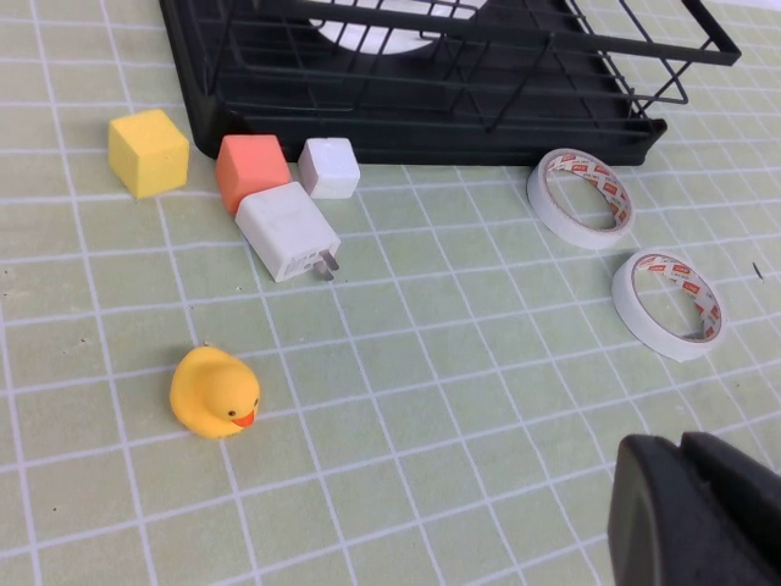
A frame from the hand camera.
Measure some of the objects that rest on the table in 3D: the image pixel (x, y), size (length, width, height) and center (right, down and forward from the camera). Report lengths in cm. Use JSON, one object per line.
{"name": "yellow rubber duck", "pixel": [214, 393], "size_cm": [5.2, 3.3, 3.9], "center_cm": [-9.5, 5.4, 38.6]}
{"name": "yellow cube", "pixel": [148, 153], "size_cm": [4.0, 3.6, 3.7], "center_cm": [-15.1, -8.4, 46.1]}
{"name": "white power adapter", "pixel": [283, 226], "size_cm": [6.5, 4.5, 2.7], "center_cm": [-6.5, -3.2, 47.1]}
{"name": "orange cube", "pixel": [245, 165], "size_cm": [3.9, 3.9, 3.5], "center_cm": [-9.3, -7.6, 48.5]}
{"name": "white cube", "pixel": [328, 167], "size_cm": [3.6, 3.5, 2.6], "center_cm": [-4.6, -8.5, 51.9]}

